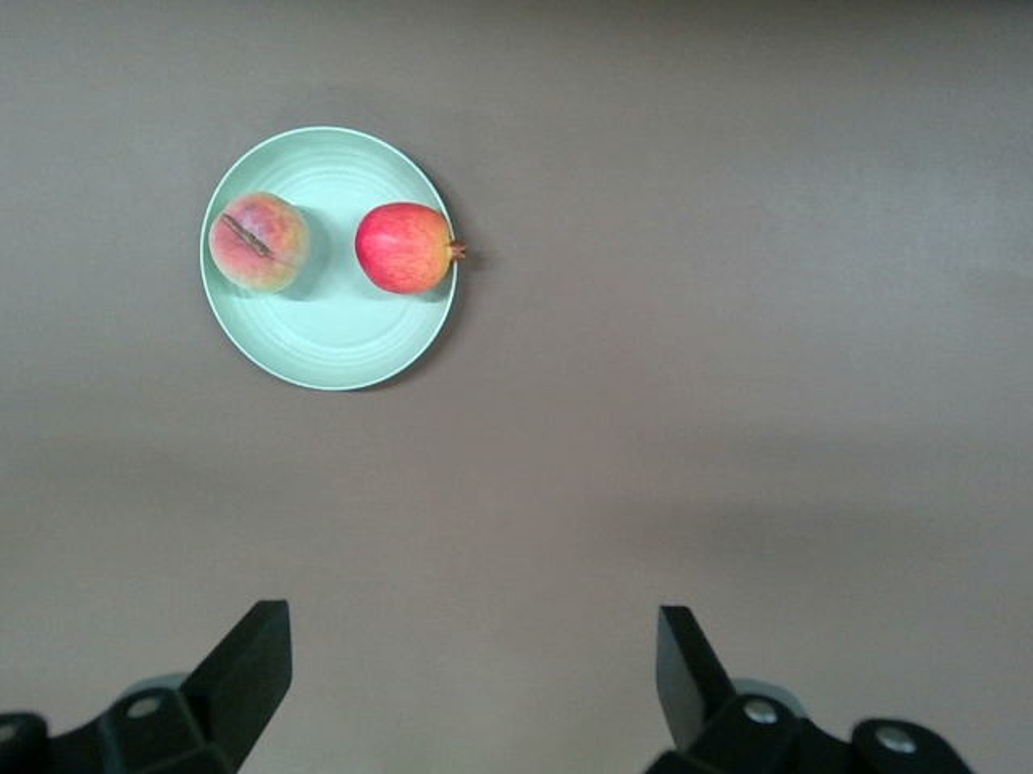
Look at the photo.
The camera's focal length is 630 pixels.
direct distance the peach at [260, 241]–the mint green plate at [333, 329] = 4.0 in
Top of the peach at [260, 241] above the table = 2.5 in
